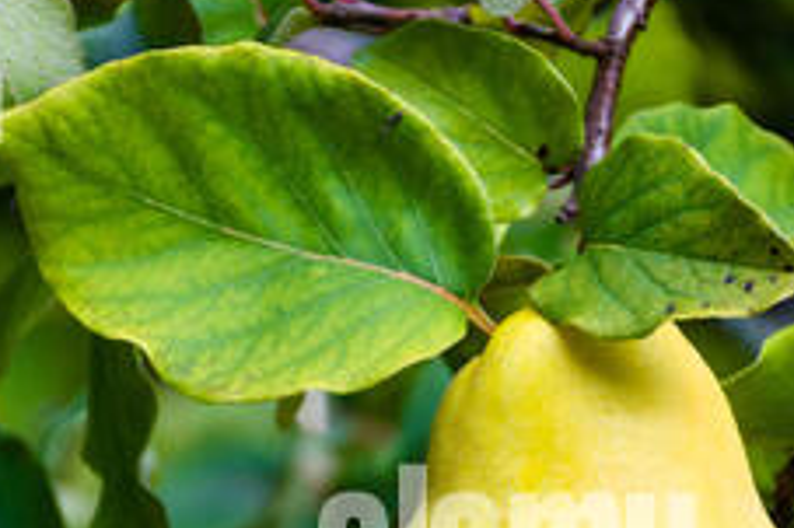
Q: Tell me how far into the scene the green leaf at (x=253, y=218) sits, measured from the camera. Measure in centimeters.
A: 49.1 cm.
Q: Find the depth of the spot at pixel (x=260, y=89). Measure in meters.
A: 0.485 m.
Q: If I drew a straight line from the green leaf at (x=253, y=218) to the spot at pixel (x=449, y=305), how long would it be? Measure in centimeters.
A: 3.5 cm.
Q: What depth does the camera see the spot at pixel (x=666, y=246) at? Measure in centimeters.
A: 49.1 cm.
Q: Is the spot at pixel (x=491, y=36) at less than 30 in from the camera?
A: Yes.
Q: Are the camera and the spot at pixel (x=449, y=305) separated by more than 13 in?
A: Yes.
